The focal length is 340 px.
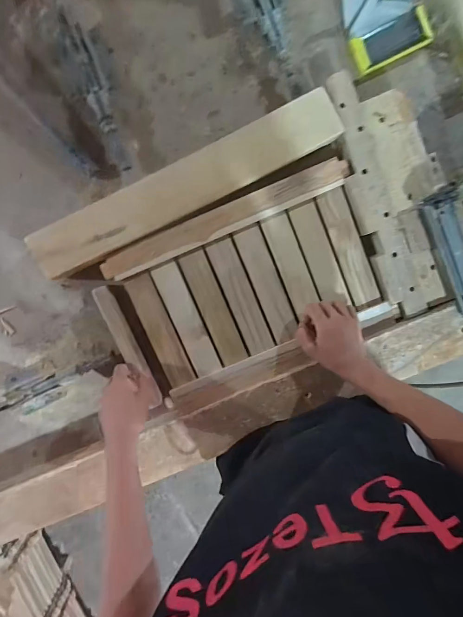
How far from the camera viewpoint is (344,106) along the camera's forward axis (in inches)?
21.45

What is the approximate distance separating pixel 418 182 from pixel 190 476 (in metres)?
1.386

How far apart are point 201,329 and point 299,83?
17.21 inches

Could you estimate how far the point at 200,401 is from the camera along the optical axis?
61.2 cm

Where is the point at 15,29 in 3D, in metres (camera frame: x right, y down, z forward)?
(-0.349, -0.450, 0.552)

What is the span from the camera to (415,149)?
0.556m

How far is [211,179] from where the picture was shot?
54.0 cm

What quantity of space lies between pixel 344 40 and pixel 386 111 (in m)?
0.143

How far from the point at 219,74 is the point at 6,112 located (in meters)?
0.358

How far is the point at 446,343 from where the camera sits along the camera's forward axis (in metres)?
0.592

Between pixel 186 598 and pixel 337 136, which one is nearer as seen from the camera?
pixel 186 598

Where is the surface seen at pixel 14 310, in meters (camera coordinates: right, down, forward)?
(-0.390, 0.004, 0.616)

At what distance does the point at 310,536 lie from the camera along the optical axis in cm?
25.7

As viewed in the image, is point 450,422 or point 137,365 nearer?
point 450,422

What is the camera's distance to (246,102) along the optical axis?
1.888 feet

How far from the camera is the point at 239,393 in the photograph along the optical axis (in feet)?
1.987

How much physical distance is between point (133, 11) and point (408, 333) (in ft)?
2.289

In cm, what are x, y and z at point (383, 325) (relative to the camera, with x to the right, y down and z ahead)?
(27.3, 3.0, 61.2)

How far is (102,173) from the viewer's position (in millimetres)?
581

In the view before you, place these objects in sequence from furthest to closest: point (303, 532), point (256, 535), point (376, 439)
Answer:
1. point (376, 439)
2. point (256, 535)
3. point (303, 532)

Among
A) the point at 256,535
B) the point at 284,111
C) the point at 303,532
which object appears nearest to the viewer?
the point at 303,532

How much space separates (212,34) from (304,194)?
29.9cm

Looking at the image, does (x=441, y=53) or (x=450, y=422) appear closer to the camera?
(x=450, y=422)
